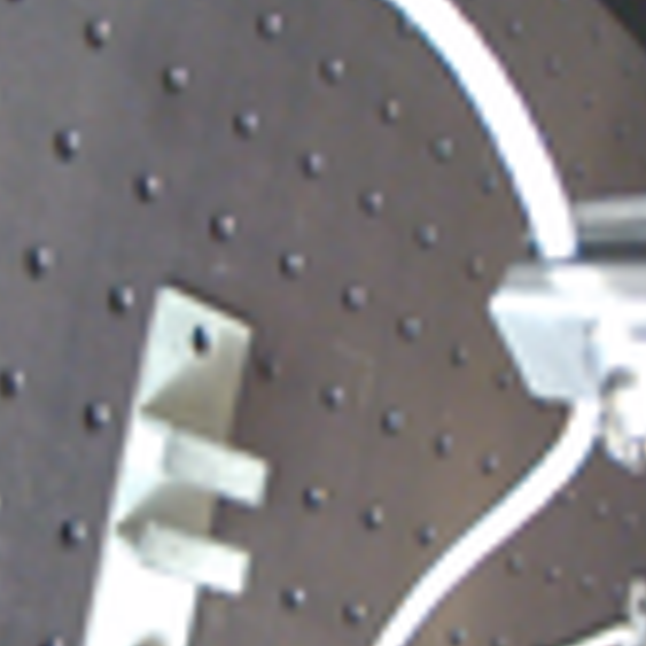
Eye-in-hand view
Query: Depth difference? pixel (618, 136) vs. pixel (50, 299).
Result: ~0.137 metres
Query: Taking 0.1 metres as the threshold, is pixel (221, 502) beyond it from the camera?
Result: yes
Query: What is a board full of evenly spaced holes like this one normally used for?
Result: It is normally used for mounting or hanging tools and parts in adjustable positions.
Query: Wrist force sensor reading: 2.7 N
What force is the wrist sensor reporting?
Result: The wrist force sensor is reporting 2.7 N.
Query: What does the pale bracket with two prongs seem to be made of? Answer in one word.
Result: Metal
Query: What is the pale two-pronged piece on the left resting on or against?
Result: The brown perforated board
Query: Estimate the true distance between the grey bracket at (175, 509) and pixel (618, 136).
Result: ~0.235 metres
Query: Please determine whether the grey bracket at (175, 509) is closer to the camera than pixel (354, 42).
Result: yes
